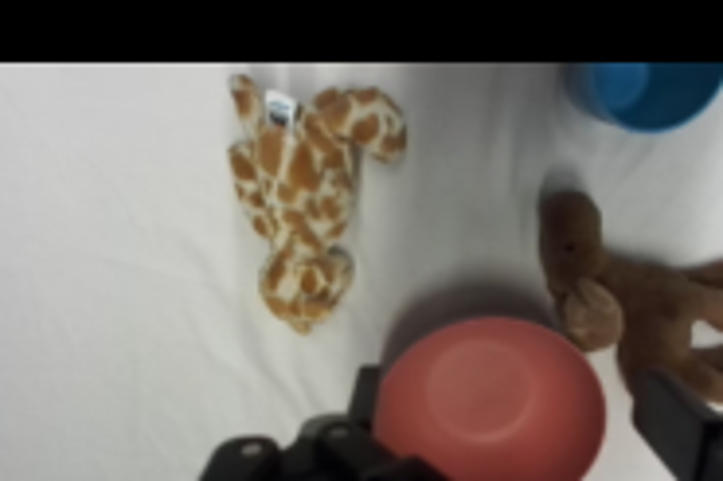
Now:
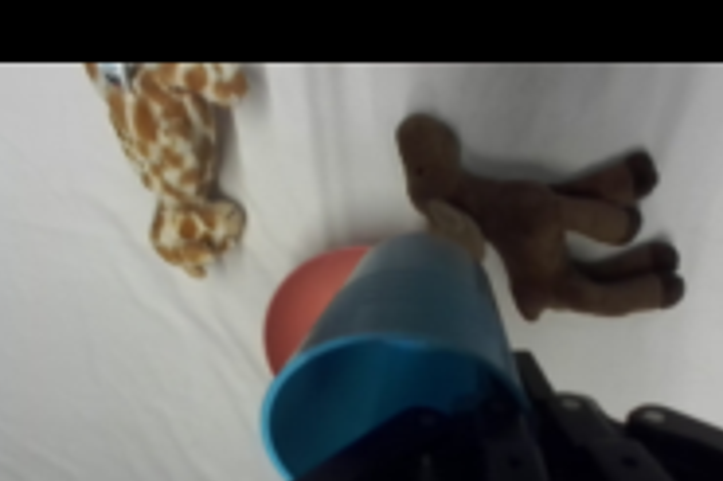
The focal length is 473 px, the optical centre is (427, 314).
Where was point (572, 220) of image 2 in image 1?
[710, 310]
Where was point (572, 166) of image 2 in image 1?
[693, 255]
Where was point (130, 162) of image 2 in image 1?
[245, 203]
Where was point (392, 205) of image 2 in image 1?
[512, 274]
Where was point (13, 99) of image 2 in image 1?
[115, 122]
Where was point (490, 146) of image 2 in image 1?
[620, 228]
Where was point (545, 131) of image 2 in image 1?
[674, 219]
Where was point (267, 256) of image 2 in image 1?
[368, 313]
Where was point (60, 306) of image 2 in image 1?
[110, 349]
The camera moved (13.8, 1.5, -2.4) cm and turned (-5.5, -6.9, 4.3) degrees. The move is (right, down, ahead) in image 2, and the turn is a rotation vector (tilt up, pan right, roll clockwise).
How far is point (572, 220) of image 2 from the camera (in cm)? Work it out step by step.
Same point in image 1: (710, 310)
Lens distortion: small
Corrected for the turn = (710, 310) rotated by (5.5, 6.9, -4.3) degrees = (794, 237)
Parallax in x = 794 − 572 = 222 px
Pixels from centre = 794 − 427 = 367 px
Depth = (focal length × move right − pixels from centre × move ahead) ÷ parallax = (473 × 13.8 − 367 × (-2.4)) ÷ 222 = (6527.4 − (-880.8)) ÷ 222 = 7408.2 ÷ 222 = 33.4 cm
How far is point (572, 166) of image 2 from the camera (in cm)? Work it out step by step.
Same point in image 1: (693, 255)
Lens distortion: small
Corrected for the turn = (693, 255) rotated by (5.5, 6.9, -4.3) degrees = (773, 177)
Parallax in x = 773 − 572 = 201 px
Pixels from centre = 773 − 427 = 346 px
Depth = (focal length × move right − pixels from centre × move ahead) ÷ parallax = (473 × 13.8 − 346 × (-2.4)) ÷ 201 = (6527.4 − (-830.4)) ÷ 201 = 7357.8 ÷ 201 = 36.6 cm
